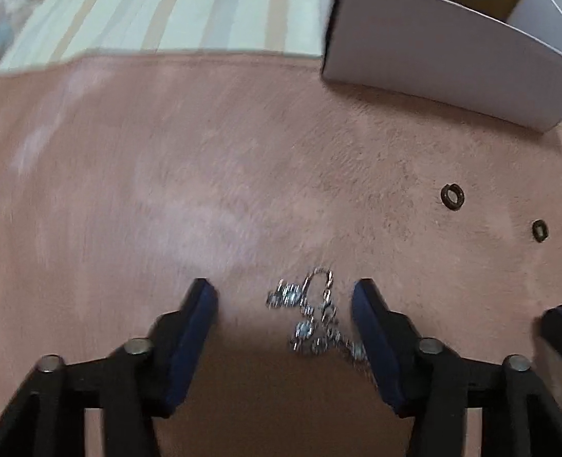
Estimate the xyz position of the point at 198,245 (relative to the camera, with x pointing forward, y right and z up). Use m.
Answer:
(0.134, -0.036, -0.008)

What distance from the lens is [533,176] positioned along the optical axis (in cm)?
15.8

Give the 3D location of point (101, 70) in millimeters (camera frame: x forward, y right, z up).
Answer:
(156, -113, 96)

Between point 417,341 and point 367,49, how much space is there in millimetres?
131

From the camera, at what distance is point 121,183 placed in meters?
0.138

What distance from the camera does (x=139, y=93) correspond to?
0.500 feet

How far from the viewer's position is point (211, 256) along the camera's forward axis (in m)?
0.133

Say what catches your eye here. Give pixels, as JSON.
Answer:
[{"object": "silver chain bracelet", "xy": [314, 319]}]

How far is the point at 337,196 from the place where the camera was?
14.4cm

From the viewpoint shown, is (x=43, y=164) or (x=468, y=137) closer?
(x=43, y=164)

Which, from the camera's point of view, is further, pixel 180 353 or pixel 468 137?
pixel 468 137

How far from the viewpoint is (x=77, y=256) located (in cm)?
12.7

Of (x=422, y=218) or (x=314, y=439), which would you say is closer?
(x=314, y=439)

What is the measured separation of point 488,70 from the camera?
0.416 feet

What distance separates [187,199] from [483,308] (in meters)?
0.156

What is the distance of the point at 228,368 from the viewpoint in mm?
121
